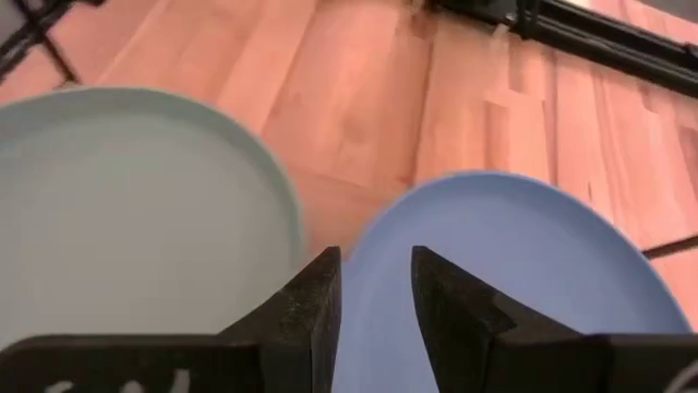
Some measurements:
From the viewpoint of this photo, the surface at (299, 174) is 0.290m away.
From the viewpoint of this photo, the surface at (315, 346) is 0.063m away.
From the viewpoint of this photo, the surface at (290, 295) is 0.073m away.
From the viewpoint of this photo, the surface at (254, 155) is 0.208m away.
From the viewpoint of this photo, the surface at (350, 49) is 0.363m away.
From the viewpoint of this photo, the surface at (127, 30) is 0.311m away.
